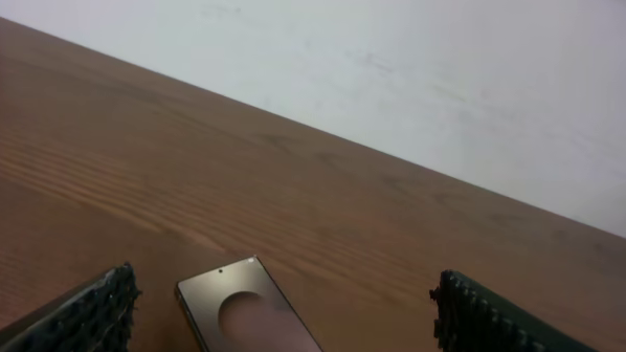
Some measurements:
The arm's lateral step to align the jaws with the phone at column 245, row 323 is 35 mm to the left.
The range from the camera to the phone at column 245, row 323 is 252 mm.
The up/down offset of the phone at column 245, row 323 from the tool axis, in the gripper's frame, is 143 mm down.
